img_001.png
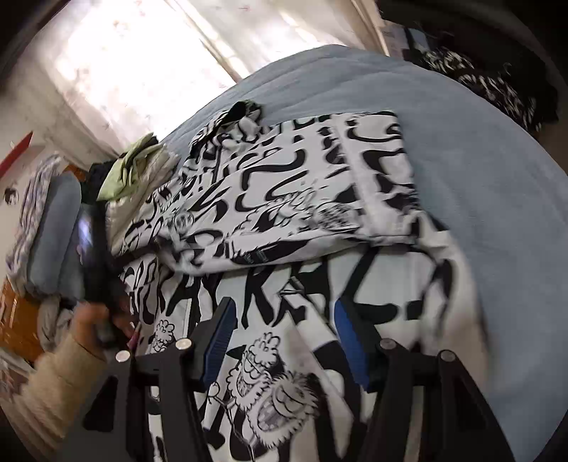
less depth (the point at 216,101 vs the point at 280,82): point at 280,82
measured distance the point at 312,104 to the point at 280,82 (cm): 30.2
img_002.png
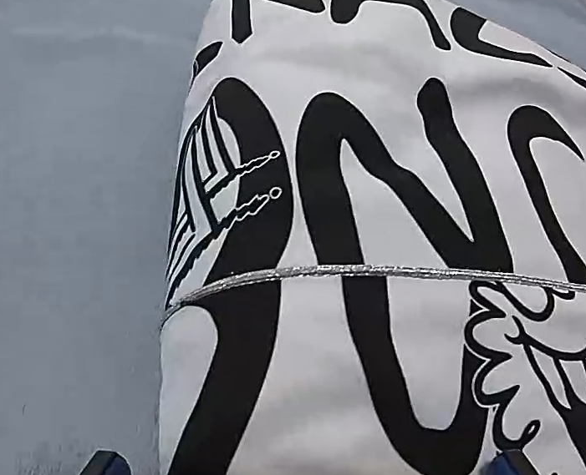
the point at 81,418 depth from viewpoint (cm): 14.6
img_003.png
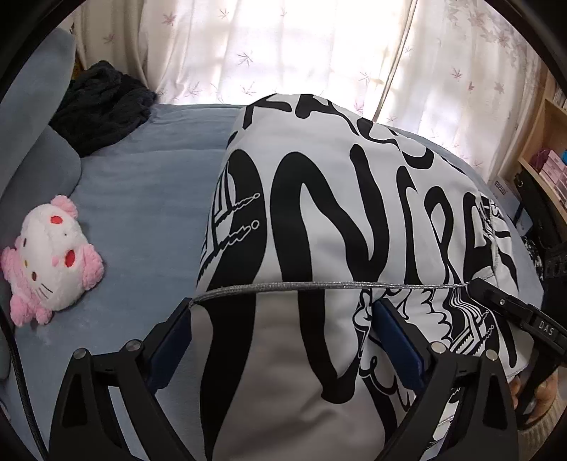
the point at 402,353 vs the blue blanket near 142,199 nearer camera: point at 402,353
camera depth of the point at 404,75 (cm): 60.5
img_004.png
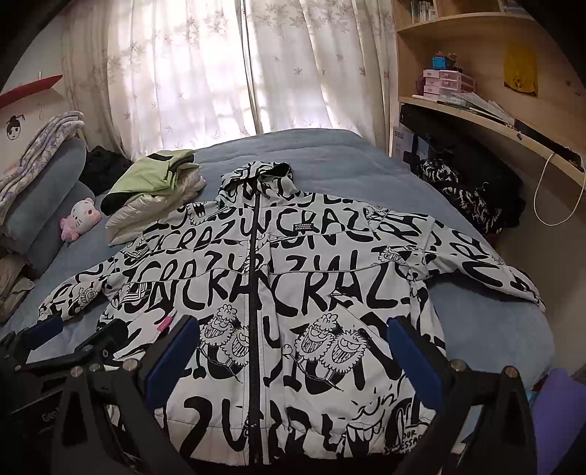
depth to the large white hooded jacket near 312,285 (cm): 35.6
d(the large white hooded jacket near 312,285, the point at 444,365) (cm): 29.4
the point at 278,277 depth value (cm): 38.0
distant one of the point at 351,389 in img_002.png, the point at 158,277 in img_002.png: point at 158,277 in img_002.png
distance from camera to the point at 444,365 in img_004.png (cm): 6.3
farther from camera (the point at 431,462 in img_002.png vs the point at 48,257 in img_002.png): point at 48,257 in img_002.png
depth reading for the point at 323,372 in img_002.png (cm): 10.6
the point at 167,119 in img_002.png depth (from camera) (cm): 23.8
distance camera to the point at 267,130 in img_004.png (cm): 126.1
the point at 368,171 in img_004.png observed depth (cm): 68.4
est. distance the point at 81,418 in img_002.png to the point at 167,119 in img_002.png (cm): 14.6
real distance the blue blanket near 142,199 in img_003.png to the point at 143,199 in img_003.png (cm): 0.6
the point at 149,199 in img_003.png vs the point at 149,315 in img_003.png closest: point at 149,315 in img_003.png
